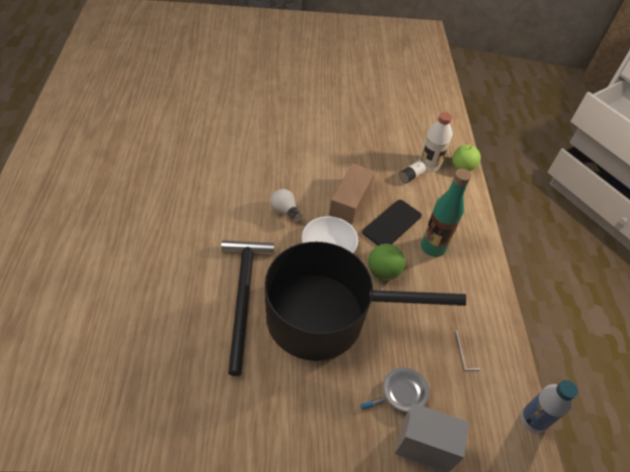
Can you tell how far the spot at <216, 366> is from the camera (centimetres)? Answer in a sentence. I'd say 100 cm.
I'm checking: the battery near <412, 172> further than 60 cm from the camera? Yes
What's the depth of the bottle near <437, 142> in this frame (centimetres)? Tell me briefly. Around 128 cm.
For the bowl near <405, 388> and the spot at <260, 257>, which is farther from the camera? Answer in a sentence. The spot at <260, 257> is more distant.
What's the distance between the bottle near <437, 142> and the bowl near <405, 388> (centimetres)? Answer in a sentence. I'd say 59 cm.
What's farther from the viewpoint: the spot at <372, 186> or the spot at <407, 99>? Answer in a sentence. The spot at <407, 99> is farther.
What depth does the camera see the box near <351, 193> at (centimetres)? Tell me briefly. Around 122 cm.
